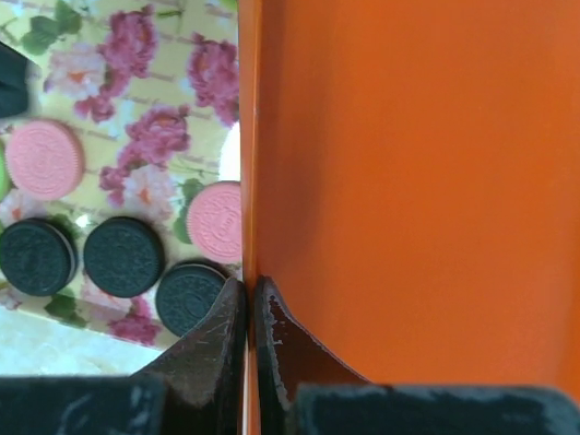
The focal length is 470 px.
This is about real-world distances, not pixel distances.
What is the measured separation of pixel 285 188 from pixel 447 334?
0.100 metres

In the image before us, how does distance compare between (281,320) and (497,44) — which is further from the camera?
(497,44)

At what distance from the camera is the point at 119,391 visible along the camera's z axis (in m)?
0.032

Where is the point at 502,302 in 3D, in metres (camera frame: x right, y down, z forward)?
(0.096, 0.038, 0.216)

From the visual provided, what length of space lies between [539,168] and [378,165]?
0.079 metres

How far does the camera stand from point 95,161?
25.7cm

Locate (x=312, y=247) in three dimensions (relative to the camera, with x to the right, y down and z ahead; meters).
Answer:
(0.008, 0.011, 0.177)

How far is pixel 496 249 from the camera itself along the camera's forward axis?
0.210m

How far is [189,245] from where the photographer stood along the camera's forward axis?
26.4 cm

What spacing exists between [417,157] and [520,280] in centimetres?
8.1

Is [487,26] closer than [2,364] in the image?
Yes

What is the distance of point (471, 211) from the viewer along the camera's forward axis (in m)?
0.201

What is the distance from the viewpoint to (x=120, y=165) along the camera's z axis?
0.257m

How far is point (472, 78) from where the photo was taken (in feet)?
0.622

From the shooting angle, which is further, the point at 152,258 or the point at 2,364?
the point at 2,364

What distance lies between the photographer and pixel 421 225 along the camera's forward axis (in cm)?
19.3

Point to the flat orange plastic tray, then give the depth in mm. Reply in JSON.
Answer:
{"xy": [458, 174], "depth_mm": 196}

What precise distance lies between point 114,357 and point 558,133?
271 mm
